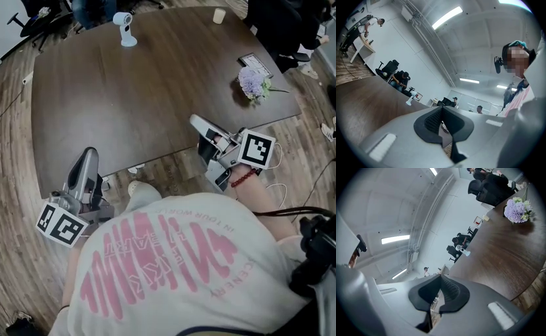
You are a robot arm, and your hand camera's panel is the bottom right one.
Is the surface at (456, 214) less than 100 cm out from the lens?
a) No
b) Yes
a
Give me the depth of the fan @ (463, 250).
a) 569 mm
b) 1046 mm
a
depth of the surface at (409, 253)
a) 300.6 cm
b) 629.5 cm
a
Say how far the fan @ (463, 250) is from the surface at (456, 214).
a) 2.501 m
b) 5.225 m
a
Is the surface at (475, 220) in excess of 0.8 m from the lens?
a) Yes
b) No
a
